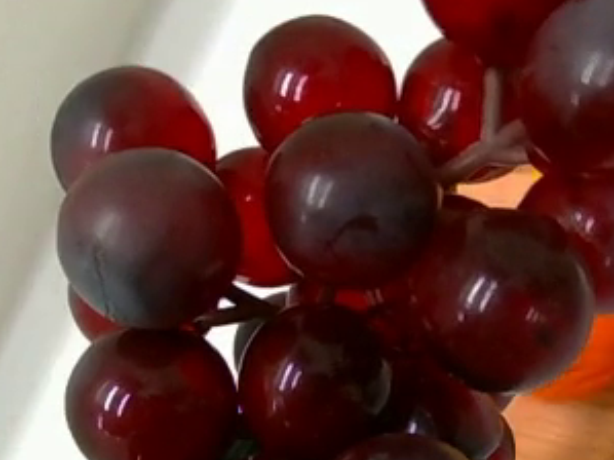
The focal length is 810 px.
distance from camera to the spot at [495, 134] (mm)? 101 millimetres or so.
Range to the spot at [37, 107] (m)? Roughly 0.448 metres from the viewpoint.
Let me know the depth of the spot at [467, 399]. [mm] Maybe 106 millimetres.
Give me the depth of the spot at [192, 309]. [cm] Roughly 9.6 centimetres.
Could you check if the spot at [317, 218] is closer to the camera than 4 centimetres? No
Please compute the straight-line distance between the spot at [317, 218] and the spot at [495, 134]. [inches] Just about 1.0 inches.
